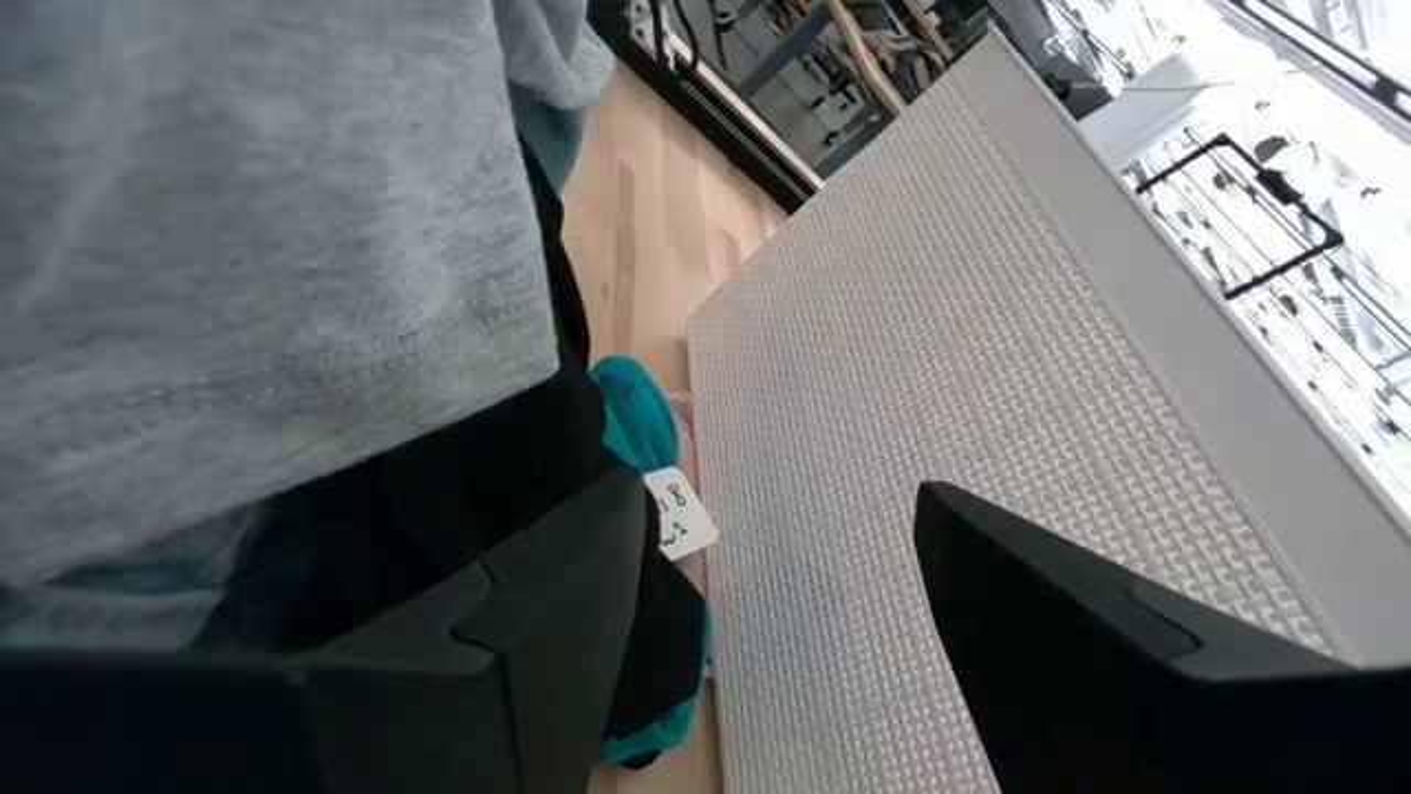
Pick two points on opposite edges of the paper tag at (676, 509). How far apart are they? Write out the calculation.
Physical span ≈ 3.3 cm
Edges: (660, 470), (694, 550)
Apparent span = √((694 - 660)² + (550 - 470)²) = 87 px
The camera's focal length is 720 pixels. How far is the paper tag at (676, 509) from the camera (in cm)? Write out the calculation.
Depth = focal length · physical span / apparent span = 720 · 3.3 / 87 = 27.3 cm
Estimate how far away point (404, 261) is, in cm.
9.6
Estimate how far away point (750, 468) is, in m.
0.325
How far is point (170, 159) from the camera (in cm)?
7.2
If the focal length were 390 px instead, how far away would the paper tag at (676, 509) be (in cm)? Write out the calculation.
Depth = focal length · physical span / apparent span = 390 · 3.3 / 87 = 14.8 cm
